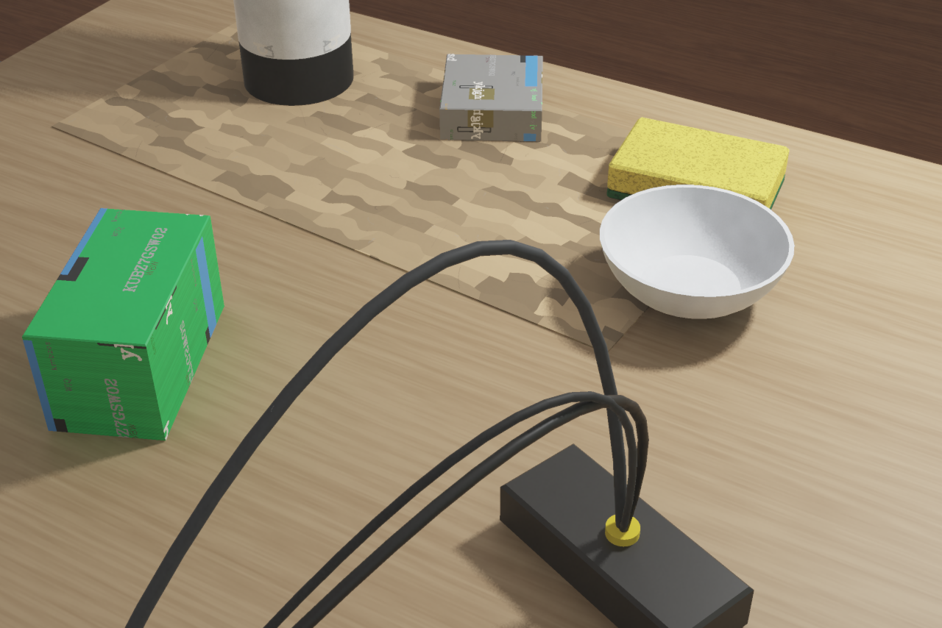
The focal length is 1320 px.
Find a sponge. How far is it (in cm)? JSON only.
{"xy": [695, 162], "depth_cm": 91.2}
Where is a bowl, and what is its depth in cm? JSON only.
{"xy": [695, 249], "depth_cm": 86.6}
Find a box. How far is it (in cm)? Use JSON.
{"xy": [491, 98], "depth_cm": 98.3}
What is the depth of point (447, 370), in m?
0.79
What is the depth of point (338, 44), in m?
1.02
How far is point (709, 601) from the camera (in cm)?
61.4
